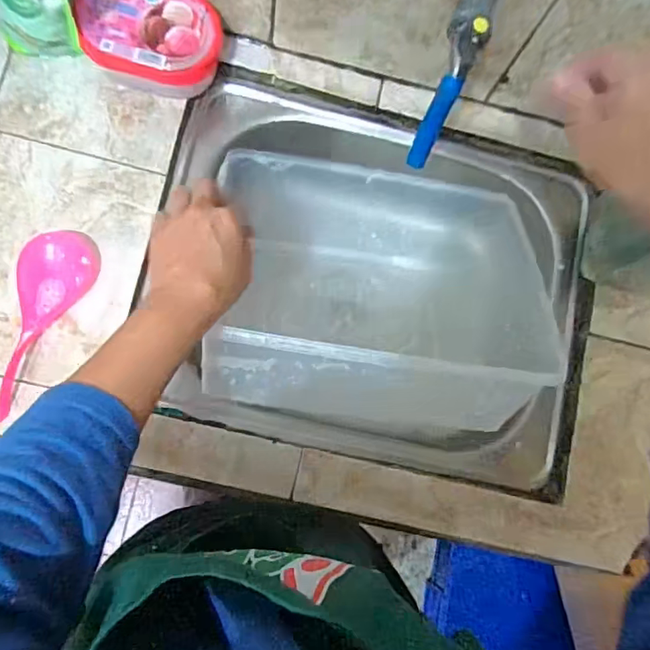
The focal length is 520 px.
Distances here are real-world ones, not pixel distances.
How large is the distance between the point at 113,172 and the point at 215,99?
5.75 inches

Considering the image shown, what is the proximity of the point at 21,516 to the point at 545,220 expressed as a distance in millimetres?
610

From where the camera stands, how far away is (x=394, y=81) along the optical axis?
2.047 ft

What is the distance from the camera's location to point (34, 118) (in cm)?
56.2

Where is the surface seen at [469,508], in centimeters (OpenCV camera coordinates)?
(15.5, 19.9, 55.3)

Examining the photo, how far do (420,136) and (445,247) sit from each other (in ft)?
0.841

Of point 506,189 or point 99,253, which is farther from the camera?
point 506,189

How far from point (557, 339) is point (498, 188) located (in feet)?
0.643

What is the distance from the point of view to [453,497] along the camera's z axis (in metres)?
0.555

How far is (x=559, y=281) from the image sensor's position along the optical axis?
2.083ft

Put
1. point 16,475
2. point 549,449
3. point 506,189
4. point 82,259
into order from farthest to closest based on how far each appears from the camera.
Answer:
point 506,189 → point 549,449 → point 82,259 → point 16,475

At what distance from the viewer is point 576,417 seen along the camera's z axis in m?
0.584

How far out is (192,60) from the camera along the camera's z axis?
1.810 ft

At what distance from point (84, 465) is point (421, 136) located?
1.231ft

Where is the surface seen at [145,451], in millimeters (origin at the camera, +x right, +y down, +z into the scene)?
(-238, 170, 664)

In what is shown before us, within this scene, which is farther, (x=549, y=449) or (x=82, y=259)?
(x=549, y=449)

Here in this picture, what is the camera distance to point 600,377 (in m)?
0.586

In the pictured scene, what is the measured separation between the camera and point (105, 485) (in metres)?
0.306

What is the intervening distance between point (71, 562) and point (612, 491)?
0.524m

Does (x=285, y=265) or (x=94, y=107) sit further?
(x=285, y=265)

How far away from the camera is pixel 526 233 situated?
652mm

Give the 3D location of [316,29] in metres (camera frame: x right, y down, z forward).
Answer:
(-0.011, -0.308, 0.589)

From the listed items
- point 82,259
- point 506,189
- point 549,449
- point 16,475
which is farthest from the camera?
point 506,189
